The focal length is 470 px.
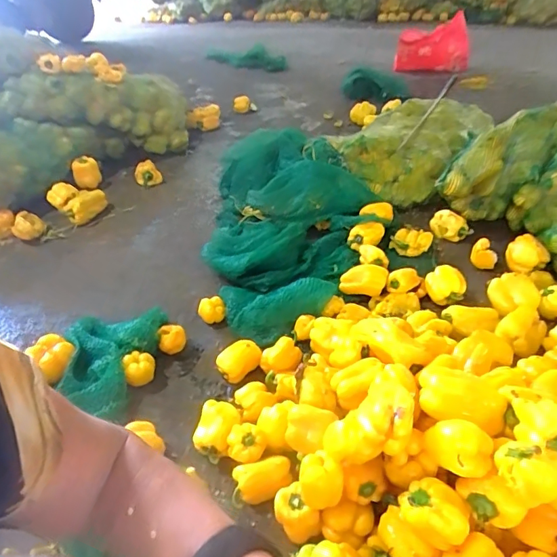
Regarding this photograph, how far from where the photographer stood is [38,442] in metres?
0.255

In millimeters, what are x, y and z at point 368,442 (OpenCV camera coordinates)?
(126, 229, 654)

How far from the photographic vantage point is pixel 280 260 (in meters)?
1.285

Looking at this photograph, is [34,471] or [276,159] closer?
[34,471]

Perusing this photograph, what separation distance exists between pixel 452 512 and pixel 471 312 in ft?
1.889

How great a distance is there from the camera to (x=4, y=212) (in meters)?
1.423

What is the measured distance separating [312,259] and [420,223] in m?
0.374

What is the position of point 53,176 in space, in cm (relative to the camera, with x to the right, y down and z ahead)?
(-78.7, -35.7, 164.9)

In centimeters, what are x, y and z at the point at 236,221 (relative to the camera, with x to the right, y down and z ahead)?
(-12.9, -17.5, 145.3)

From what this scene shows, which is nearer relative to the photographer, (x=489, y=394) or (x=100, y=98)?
(x=489, y=394)

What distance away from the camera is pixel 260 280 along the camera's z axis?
47.28 inches

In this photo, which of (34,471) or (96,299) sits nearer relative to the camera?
(34,471)

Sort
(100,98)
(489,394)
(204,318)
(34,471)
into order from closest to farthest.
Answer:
(34,471), (489,394), (204,318), (100,98)

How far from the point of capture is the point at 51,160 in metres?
1.654

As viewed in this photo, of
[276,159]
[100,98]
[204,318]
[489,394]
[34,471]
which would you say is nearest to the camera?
[34,471]

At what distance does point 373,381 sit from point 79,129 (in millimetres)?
1507

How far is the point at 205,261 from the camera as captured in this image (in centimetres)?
127.7

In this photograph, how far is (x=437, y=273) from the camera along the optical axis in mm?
1173

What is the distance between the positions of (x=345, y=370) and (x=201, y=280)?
0.550 metres

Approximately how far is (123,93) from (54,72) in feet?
0.807

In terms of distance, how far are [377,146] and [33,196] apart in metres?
1.153

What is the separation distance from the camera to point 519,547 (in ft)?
2.051

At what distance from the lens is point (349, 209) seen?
1.362m
